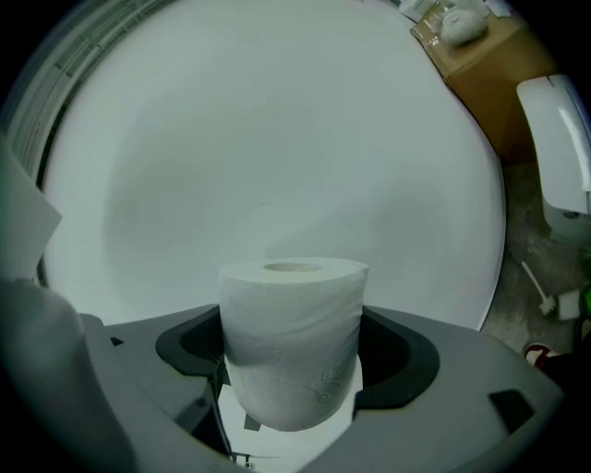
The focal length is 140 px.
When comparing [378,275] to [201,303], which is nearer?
[201,303]

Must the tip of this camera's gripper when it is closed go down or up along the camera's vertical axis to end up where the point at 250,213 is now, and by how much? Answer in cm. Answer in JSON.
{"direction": "up", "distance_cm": 7.7}

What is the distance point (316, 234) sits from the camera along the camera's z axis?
0.155 metres

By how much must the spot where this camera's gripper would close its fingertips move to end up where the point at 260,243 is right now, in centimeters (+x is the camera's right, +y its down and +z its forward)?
(-3.1, -4.5, 4.3)

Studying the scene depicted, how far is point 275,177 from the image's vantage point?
14.5 cm

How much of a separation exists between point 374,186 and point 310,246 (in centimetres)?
11.2

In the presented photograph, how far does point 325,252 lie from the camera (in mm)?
158

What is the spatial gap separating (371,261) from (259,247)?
14.0 centimetres

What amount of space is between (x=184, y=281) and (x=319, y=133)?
9.71 inches

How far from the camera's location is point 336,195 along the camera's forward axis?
6.07 inches

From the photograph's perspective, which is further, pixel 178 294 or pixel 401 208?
pixel 401 208

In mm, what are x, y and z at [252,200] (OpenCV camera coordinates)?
(-46, -39, 145)

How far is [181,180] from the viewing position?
13.3 cm

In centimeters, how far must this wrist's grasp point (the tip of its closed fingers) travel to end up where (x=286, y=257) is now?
5.5

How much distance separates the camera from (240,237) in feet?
0.481

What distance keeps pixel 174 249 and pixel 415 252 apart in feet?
1.090

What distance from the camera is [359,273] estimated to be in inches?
4.84

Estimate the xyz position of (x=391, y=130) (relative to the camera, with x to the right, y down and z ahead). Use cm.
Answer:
(14.4, -15.9, 15.6)

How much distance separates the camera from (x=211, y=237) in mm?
143

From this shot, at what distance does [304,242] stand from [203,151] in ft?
0.532

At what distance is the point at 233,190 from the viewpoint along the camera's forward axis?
0.142m

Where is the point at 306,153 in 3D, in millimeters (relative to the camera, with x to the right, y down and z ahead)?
(12, -94, 147)

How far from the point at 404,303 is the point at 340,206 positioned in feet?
0.628

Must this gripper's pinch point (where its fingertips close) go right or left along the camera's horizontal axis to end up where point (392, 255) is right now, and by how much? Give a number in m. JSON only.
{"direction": "right", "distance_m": 0.142}
